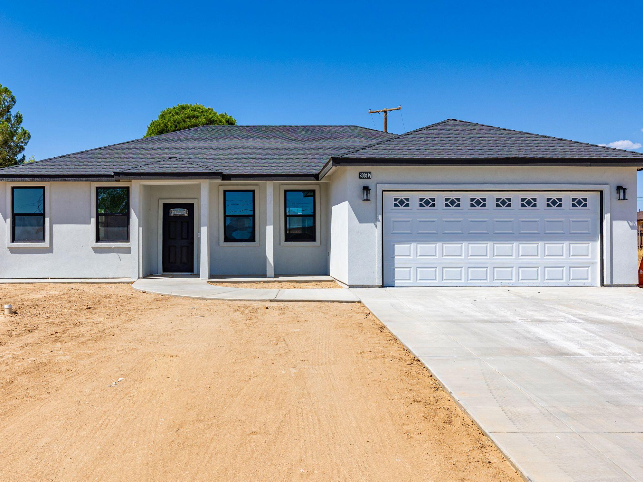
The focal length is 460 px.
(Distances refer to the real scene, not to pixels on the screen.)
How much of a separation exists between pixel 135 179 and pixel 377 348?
367 inches

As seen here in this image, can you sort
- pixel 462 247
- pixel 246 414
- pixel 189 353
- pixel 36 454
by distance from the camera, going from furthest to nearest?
1. pixel 462 247
2. pixel 189 353
3. pixel 246 414
4. pixel 36 454

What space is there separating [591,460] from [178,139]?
16.4 meters

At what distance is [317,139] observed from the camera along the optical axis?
17.7m

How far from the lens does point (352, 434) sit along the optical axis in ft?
12.2

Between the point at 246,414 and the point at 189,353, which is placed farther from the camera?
the point at 189,353

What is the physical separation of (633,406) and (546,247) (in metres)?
8.37

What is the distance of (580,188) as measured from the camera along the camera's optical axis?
12.0m

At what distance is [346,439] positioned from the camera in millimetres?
3634

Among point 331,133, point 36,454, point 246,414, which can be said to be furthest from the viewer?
point 331,133

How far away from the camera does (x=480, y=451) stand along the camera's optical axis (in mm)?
3485

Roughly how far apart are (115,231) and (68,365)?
9.06 m

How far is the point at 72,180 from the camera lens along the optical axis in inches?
515

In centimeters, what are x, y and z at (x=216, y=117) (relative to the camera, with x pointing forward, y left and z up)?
(3329, 775, 905)

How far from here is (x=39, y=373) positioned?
4860mm

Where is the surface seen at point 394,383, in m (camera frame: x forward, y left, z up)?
(4.89, -0.74, -1.47)

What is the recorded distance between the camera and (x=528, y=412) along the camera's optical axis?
161 inches

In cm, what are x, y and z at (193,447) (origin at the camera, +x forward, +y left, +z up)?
(341, 96, -155)

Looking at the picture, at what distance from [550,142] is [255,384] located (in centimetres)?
1134

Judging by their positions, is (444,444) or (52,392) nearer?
(444,444)

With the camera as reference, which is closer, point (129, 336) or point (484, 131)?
point (129, 336)

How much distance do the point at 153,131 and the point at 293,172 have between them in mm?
24335

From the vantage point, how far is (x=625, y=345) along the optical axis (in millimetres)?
6465
